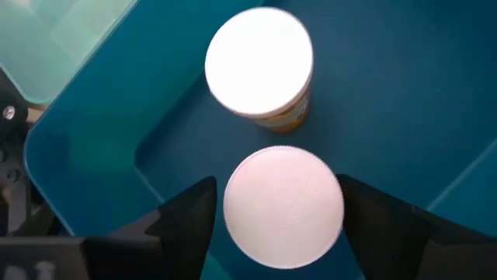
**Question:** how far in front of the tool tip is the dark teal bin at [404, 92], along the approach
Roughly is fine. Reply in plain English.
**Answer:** The along-axis distance from the fingertips to the dark teal bin at [404, 92] works out to 6 cm.

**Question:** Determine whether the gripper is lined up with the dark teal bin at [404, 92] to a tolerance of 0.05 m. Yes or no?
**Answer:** No.

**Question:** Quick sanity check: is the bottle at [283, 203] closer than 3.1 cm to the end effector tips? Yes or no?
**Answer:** Yes.

